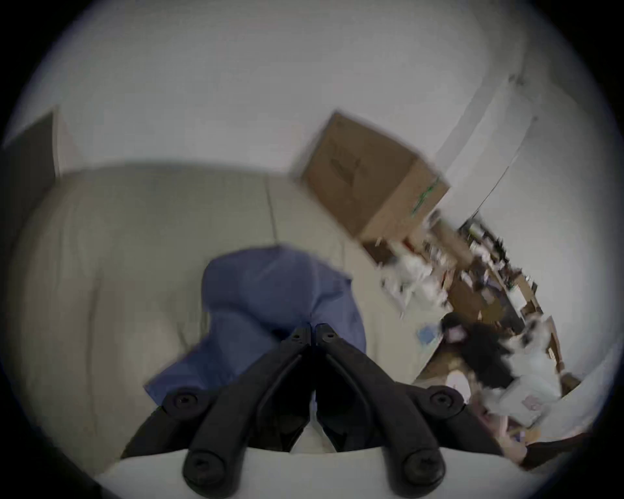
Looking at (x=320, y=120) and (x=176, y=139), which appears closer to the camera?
(x=176, y=139)

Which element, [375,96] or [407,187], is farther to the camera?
[375,96]

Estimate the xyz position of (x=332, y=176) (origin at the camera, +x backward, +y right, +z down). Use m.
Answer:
(-0.875, 0.103, -0.370)

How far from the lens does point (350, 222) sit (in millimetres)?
808

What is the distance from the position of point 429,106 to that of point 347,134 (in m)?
0.881

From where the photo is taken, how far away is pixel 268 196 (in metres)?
0.578

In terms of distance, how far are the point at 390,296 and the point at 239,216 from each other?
519 mm

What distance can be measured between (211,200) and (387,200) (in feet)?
2.000

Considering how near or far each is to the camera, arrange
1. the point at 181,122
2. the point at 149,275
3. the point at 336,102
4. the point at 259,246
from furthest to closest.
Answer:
the point at 336,102 > the point at 181,122 > the point at 259,246 > the point at 149,275

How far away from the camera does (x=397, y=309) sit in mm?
536

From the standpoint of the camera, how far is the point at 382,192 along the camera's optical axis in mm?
667

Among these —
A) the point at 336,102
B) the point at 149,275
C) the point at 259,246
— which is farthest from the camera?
the point at 336,102

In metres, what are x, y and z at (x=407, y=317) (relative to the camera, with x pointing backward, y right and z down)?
(-0.534, 0.313, 0.222)

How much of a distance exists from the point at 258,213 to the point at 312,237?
0.561 ft

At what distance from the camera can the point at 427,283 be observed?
0.646 metres

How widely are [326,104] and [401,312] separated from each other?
40.26 inches

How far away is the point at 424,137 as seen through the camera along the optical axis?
3.859 feet

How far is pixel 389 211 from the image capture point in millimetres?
723

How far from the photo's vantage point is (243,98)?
59.6 cm

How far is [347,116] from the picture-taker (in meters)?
0.753

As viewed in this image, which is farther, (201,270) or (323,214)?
(323,214)

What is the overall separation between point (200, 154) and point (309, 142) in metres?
0.605

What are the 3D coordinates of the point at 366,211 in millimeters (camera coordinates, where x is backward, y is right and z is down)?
(-735, 225, -161)
